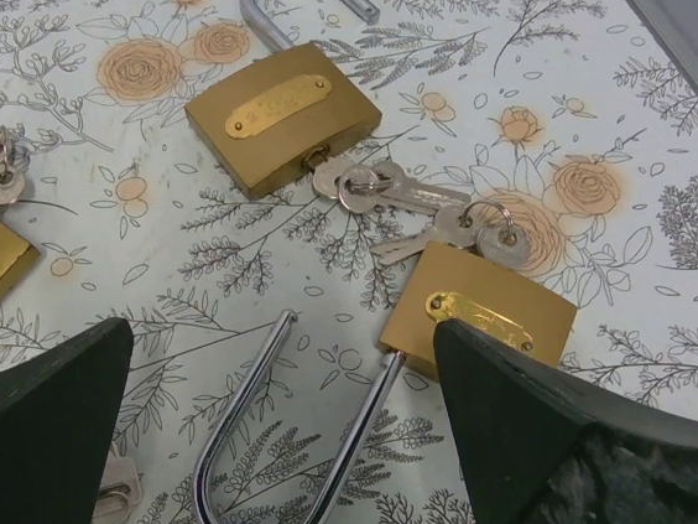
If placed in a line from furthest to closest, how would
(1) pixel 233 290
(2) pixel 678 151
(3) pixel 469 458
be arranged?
(2) pixel 678 151 > (1) pixel 233 290 > (3) pixel 469 458

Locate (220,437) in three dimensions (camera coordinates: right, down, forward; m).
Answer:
(-0.043, 0.059, 0.176)

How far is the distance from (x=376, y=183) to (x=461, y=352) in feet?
0.353

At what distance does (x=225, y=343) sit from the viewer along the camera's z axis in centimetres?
19.1

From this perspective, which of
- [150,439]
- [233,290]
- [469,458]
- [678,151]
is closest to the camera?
[469,458]

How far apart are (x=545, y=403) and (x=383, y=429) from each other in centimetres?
10.2

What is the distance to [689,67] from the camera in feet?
0.906

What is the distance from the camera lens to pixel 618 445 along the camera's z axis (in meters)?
0.073

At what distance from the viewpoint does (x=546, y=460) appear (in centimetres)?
9.2

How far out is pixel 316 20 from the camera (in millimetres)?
263

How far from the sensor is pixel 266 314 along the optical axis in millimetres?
198

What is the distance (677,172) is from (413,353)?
14.8 cm

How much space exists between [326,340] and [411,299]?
0.112 ft

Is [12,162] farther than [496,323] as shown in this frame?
Yes

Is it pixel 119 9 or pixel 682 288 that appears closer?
pixel 682 288

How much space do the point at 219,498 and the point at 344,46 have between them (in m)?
0.204

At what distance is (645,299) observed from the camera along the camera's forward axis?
0.218 m

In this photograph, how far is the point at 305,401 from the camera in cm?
18.6

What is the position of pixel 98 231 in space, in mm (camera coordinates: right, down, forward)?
(-100, -12, 204)

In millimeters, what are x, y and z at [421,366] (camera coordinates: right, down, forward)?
(25, 36, 190)

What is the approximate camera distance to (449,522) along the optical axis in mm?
176
